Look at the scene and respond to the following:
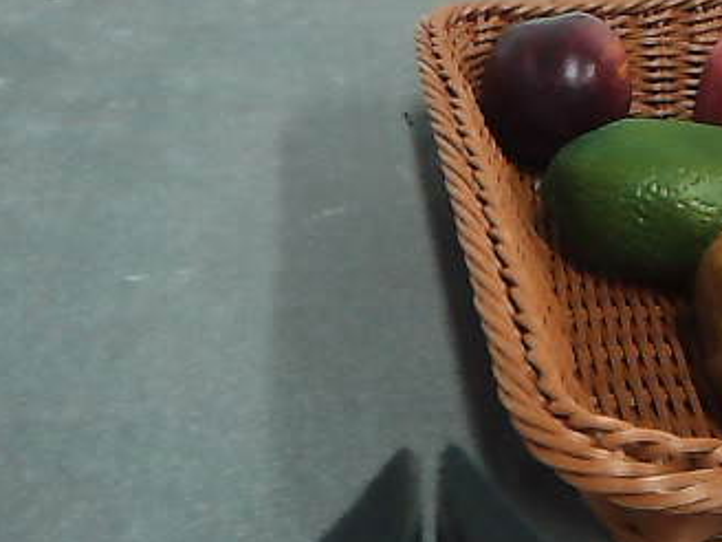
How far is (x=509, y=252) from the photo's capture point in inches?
10.60

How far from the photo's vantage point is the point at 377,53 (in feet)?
1.795

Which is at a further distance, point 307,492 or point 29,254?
point 29,254

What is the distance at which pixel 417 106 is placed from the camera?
1.604 feet

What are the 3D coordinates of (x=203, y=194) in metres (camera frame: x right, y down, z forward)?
(-0.065, -0.032, 0.422)

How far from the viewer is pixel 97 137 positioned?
46.7 cm

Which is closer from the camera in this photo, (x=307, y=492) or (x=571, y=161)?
(x=307, y=492)

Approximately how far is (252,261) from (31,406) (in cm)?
9.8

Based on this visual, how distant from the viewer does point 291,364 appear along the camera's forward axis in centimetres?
32.9

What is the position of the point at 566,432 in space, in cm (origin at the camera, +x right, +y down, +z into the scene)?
(4.4, 3.5, 21.2)

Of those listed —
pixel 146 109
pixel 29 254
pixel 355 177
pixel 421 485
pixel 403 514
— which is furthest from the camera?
pixel 146 109

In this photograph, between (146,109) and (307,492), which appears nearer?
(307,492)

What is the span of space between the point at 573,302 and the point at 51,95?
30.1 cm

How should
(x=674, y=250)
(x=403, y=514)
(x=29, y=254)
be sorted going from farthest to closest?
1. (x=29, y=254)
2. (x=674, y=250)
3. (x=403, y=514)

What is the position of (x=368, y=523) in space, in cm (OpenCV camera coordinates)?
(0.1, 2.5, 10.2)

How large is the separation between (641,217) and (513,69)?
10.0 centimetres

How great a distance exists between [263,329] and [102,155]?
0.153 metres

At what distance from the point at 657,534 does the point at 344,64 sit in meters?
0.359

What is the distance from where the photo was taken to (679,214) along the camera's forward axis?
1.006 feet

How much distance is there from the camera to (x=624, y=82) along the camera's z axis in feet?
1.255

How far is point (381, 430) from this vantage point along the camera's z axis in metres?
0.302

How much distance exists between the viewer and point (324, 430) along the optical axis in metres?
0.303
